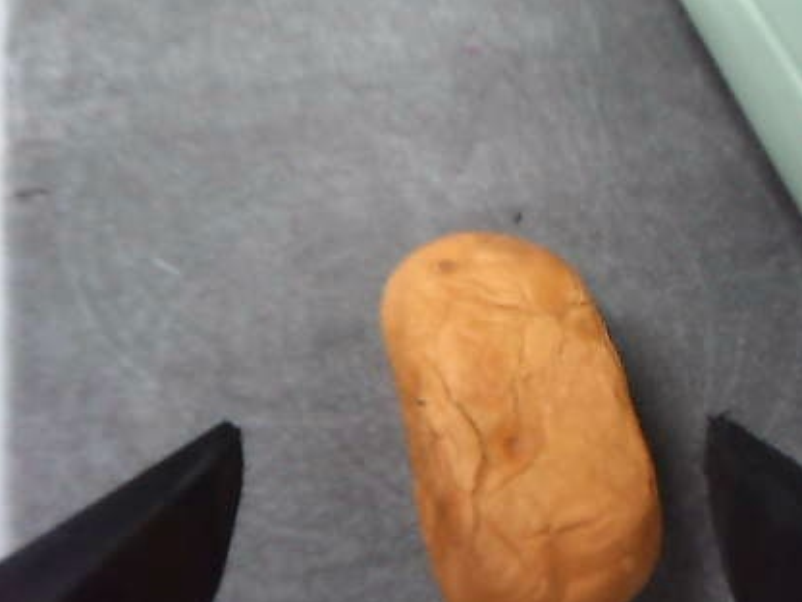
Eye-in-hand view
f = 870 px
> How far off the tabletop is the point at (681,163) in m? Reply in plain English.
It's 0.00 meters up.
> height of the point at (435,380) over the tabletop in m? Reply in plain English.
It's 0.04 meters up.
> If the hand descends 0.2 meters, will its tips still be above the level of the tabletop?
No
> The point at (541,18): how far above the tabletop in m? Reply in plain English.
It's 0.00 meters up.
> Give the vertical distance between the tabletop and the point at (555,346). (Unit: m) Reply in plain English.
It's 0.04 meters up.
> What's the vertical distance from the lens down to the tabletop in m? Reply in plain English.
It's 0.21 meters up.
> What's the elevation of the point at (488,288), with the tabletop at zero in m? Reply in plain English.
Its height is 0.04 meters.
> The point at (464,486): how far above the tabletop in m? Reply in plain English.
Its height is 0.04 meters.
